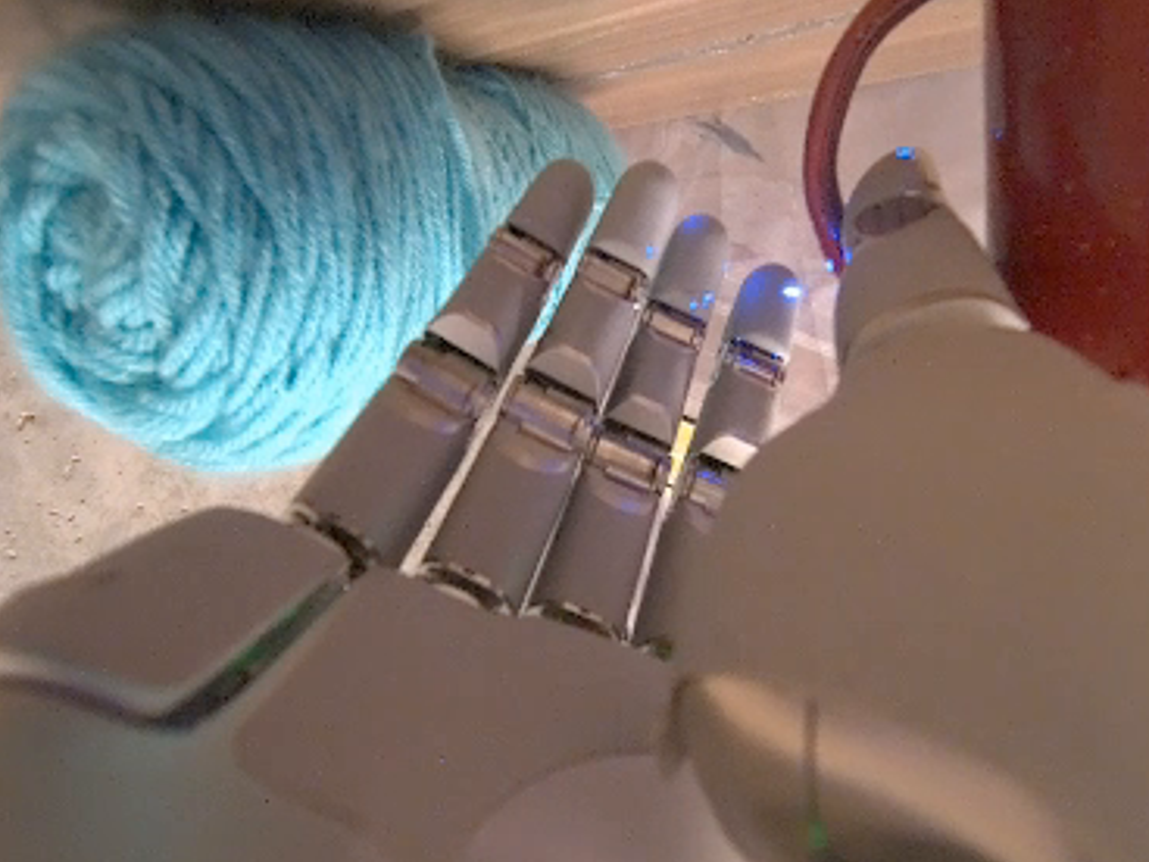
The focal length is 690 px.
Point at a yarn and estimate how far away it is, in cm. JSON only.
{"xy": [207, 229], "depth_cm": 13.5}
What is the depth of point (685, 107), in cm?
46.6
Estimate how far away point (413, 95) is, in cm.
17.6
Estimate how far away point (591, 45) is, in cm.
24.1
